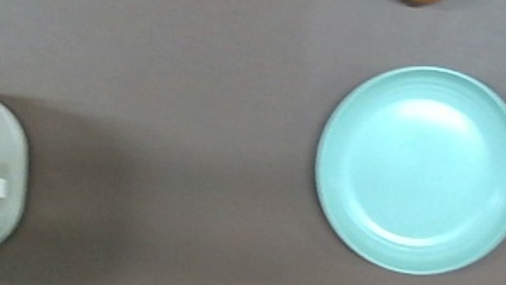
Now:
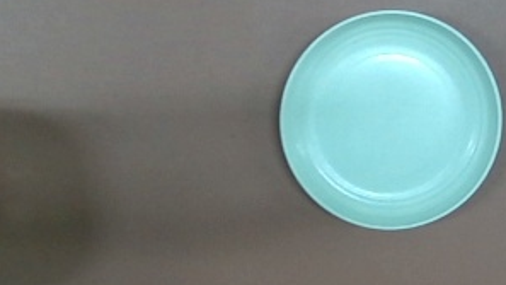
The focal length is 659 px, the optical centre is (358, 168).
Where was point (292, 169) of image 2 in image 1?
[321, 203]
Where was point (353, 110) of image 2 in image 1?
[387, 155]
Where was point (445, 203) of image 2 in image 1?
[462, 255]
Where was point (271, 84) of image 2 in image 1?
[313, 120]
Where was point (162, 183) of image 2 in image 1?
[195, 200]
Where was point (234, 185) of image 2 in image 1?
[263, 211]
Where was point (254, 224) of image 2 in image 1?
[277, 251]
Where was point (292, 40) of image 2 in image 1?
[339, 82]
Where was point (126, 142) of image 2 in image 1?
[167, 156]
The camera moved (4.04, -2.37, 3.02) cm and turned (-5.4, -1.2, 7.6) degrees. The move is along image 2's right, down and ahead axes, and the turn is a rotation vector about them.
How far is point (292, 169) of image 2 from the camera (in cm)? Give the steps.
Match in image 1: (321, 203)
Lens distortion: small
Corrected for the turn = (321, 203) rotated by (5.4, 1.2, -7.6) degrees = (336, 145)
Disparity in x = 336 - 292 = 44 px
Pixels from centre = 336 - 358 = -22 px
Depth = (focal length * move right - pixels from centre * move ahead) / disparity = (659 * 4.04 - (-22) * 3.02) / 44 = (2662.36 - (-66.44)) / 44 = 2728.8 / 44 = 62.0 cm
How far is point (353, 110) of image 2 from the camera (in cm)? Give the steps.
Match in image 1: (387, 155)
Lens distortion: small
Corrected for the turn = (387, 155) rotated by (5.4, 1.2, -7.6) degrees = (395, 88)
Disparity in x = 395 - 353 = 42 px
Pixels from centre = 395 - 358 = 37 px
Depth = (focal length * move right - pixels from centre * move ahead) / disparity = (659 * 4.04 - 37 * 3.02) / 42 = (2662.36 - 111.74) / 42 = 2550.62 / 42 = 60.7 cm
